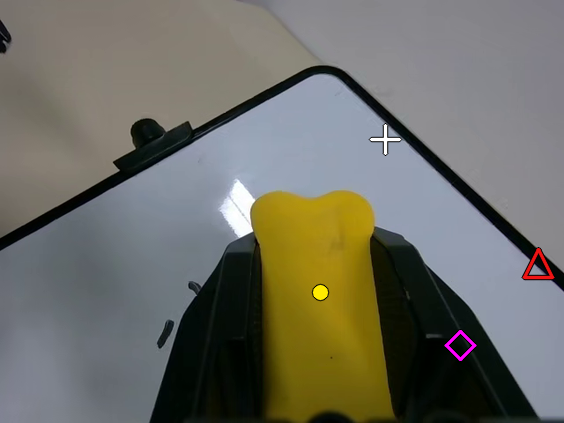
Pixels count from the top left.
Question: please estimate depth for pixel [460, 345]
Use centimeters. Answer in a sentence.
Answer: Seen from the camera, pixel [460, 345] lies at a depth of 6 cm.

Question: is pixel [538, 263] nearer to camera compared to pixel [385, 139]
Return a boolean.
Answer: True

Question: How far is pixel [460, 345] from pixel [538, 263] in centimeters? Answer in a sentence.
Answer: The actual distance between pixel [460, 345] and pixel [538, 263] is close to 7 cm.

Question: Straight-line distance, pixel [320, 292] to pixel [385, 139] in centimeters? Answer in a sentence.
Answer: A string stretched from pixel [320, 292] to pixel [385, 139] would measure 8 cm.

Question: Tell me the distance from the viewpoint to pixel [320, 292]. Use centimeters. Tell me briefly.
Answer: Pixel [320, 292] is at a depth of 9 cm.

